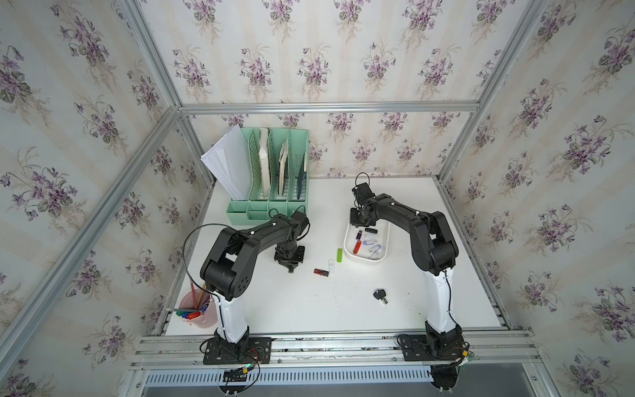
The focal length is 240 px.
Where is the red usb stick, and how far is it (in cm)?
(356, 250), 96.2 cm
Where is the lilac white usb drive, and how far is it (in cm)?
(378, 247), 97.1 cm
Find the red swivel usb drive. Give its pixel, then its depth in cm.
(323, 273), 90.5 cm
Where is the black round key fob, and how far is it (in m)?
(380, 294), 0.830 m
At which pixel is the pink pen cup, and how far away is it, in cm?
(198, 308), 77.3 cm
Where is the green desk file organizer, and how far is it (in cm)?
(278, 164), 101.3 cm
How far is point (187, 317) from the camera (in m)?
0.690
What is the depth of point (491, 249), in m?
0.950
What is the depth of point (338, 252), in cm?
97.0
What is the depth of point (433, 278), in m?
0.590
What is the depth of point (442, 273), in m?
0.590
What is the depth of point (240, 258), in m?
0.507
